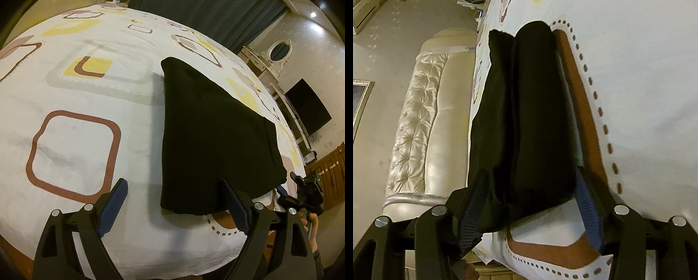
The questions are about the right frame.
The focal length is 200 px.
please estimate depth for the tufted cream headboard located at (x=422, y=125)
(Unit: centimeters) Approx. 130.8 cm
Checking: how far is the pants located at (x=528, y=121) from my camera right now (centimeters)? Approx. 14.4 cm
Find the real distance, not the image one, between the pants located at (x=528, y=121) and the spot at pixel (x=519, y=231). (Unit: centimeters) Approx. 16.7 cm
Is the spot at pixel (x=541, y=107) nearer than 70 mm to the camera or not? No
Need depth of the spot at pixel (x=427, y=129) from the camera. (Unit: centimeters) Approx. 129.8 cm
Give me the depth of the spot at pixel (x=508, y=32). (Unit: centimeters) Approx. 42.4 cm
